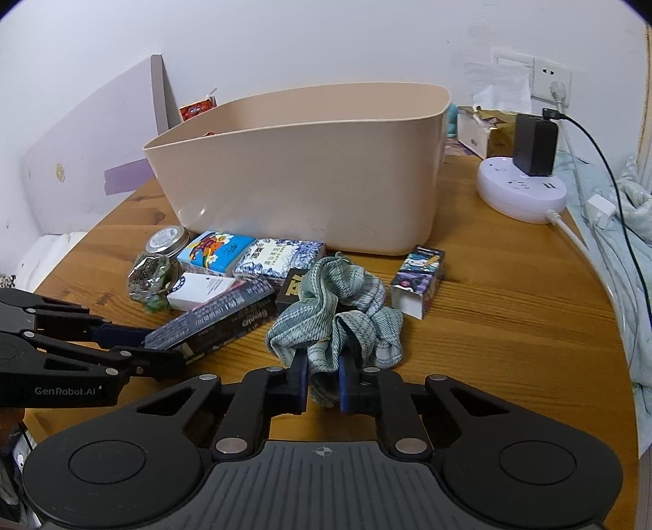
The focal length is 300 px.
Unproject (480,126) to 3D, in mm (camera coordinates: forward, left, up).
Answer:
(349, -222, 227)

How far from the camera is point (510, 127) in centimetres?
32.5

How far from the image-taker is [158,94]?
58.6 centimetres

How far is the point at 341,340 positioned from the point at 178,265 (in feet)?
0.658

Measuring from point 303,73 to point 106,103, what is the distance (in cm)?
63.3

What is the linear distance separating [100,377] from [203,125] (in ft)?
1.093

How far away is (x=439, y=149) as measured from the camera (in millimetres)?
184

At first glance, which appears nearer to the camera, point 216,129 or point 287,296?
point 287,296

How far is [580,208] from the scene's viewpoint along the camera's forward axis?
35.2 cm

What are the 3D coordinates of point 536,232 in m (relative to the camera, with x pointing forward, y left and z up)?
(0.244, -0.208, 0.054)

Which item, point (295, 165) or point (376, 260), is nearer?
point (295, 165)

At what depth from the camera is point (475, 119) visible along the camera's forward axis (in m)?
0.357

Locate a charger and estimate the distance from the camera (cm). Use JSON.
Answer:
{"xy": [525, 183], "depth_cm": 25.8}

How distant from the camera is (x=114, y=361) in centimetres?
13.4

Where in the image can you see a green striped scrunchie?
(338, 314)

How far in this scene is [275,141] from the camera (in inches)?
7.17

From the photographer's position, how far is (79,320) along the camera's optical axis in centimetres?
16.0

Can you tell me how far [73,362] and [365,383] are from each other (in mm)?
140

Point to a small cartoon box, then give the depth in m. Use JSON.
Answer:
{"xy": [419, 281], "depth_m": 0.192}

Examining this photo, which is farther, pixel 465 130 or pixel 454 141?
pixel 454 141
